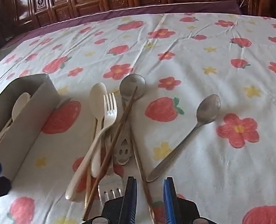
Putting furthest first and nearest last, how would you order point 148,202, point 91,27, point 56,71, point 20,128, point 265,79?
1. point 91,27
2. point 56,71
3. point 265,79
4. point 20,128
5. point 148,202

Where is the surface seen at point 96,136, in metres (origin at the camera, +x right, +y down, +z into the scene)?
(-0.053, 0.030, 0.256)

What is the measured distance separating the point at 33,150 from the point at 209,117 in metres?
0.258

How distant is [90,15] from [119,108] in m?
1.201

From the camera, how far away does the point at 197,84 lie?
0.307 metres

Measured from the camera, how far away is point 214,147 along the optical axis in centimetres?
21.8

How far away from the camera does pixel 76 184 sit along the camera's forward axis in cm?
21.2

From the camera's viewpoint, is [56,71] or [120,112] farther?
[56,71]

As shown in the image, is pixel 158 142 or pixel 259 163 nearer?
pixel 259 163

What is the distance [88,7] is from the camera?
51.55 inches

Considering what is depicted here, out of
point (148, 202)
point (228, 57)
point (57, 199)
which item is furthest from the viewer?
point (228, 57)

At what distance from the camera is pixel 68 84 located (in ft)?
1.284

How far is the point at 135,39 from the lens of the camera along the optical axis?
0.481m

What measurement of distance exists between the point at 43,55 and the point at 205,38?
47.2 cm

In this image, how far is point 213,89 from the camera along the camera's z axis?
0.292 metres

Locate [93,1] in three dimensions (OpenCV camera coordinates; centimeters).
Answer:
(-31.9, -79.1, 126.9)

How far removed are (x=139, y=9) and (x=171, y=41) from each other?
31.46 inches

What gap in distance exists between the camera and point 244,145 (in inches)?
8.28

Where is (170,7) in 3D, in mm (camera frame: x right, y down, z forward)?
(166, -579, 1005)

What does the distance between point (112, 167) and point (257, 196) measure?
6.31 inches

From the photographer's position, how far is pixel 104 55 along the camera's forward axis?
1.491 ft

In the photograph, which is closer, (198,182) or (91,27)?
(198,182)

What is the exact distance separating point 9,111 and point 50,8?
1.407 metres
